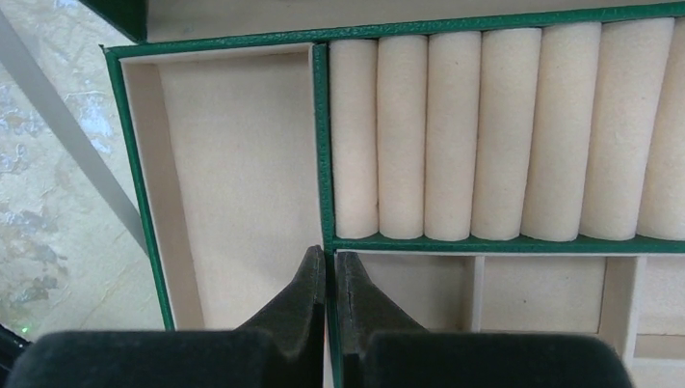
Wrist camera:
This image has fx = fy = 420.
1. the depth at the point at (x=514, y=42)? A rough figure will do. Answer in a sentence.
I'd estimate 121 mm.
2. Depth comparison between the point at (x=683, y=306) and the point at (x=118, y=314): which is farther? Tell me briefly.
The point at (x=118, y=314), I'd say.
3. How far is the point at (x=278, y=102) located from the point at (x=683, y=306)? A rough figure will do. Tell me briefly.
167 mm or so.
4. Pick the nearer of the point at (x=78, y=180) and the point at (x=431, y=367). Tell me briefly.
Should be the point at (x=431, y=367).
5. I'd like to know the distance between the point at (x=444, y=341) and the point at (x=78, y=180). A rough figure will do. Tell me briefly.
Looks like 254 mm.
